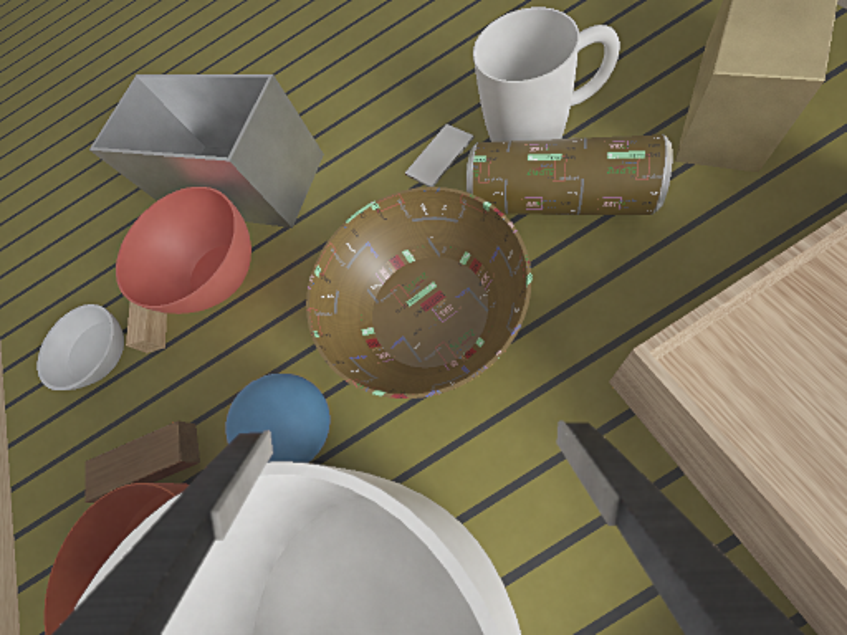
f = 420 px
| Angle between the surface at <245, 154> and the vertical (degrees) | 0 degrees |
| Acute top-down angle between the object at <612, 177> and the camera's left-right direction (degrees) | 10 degrees |
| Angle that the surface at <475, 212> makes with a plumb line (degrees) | 22 degrees |
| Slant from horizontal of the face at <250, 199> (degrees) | 90 degrees |
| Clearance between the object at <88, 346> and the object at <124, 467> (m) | 0.069 metres |
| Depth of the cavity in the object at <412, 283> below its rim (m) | 0.047 metres |
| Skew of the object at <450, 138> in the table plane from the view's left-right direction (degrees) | 51 degrees |
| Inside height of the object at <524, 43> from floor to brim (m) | 0.081 metres |
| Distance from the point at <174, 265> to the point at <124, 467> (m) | 0.173 metres |
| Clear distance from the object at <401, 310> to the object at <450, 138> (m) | 0.060 metres |
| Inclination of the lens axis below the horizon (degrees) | 65 degrees |
